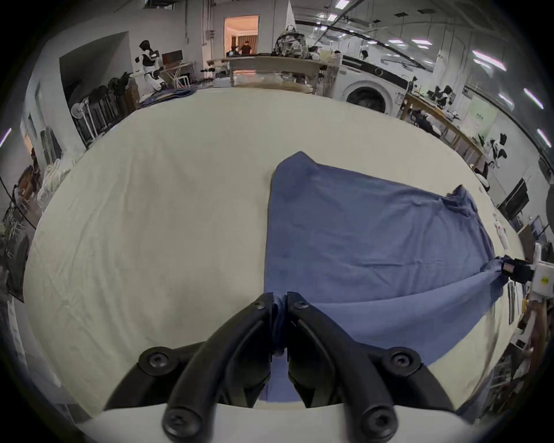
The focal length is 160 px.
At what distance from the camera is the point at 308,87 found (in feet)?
3.887

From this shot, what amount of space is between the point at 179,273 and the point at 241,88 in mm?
824

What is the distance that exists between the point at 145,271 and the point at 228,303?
0.107 m

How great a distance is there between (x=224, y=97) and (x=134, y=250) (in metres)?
0.615

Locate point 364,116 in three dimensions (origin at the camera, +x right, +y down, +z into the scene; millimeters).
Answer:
(349, -421, 509)

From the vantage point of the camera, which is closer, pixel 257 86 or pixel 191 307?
pixel 191 307

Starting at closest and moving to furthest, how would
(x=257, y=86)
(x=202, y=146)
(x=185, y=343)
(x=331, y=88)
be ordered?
(x=185, y=343) → (x=202, y=146) → (x=331, y=88) → (x=257, y=86)

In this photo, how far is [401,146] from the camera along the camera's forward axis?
394 mm

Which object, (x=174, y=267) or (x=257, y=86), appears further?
(x=257, y=86)

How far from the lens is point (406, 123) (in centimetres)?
61.3

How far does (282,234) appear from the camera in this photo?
0.593ft

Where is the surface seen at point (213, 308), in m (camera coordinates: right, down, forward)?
(-0.062, 0.086, 0.140)

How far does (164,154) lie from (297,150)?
26.4 cm

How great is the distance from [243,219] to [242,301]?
0.315 ft

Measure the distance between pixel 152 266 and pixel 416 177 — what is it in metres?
0.543

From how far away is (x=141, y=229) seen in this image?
0.564 ft

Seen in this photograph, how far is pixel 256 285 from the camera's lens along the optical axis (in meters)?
0.156

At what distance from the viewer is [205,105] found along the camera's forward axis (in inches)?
16.61

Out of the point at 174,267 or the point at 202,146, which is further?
the point at 202,146

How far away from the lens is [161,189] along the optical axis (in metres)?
0.210

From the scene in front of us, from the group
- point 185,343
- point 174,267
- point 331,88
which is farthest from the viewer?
point 331,88

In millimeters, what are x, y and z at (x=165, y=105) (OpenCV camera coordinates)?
(-446, -464, 447)

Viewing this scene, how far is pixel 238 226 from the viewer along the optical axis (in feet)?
0.626
